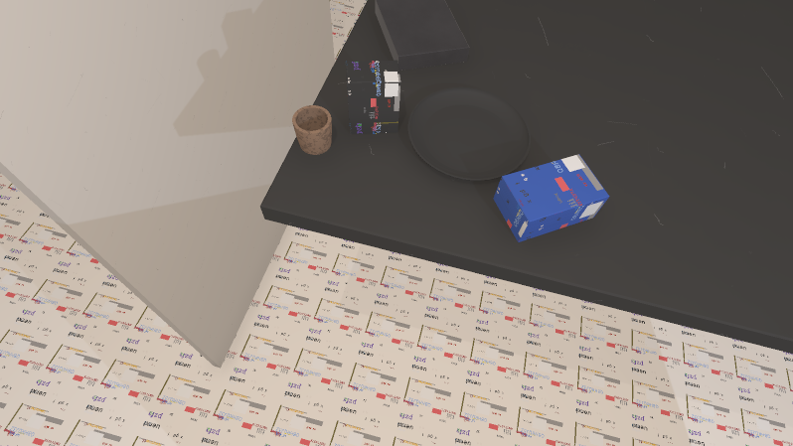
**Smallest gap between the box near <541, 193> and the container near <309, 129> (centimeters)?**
19 cm

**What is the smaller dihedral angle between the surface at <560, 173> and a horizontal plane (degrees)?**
0 degrees

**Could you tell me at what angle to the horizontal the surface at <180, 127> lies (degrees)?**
90 degrees

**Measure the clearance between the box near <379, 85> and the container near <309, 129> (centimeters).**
2 cm

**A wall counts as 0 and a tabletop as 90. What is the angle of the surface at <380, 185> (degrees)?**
90 degrees

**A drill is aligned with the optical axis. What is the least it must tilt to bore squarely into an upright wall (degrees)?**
59 degrees

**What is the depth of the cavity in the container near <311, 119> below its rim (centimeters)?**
4 cm

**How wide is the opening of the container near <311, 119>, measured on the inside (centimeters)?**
3 cm

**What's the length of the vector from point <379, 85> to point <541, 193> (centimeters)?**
20 cm

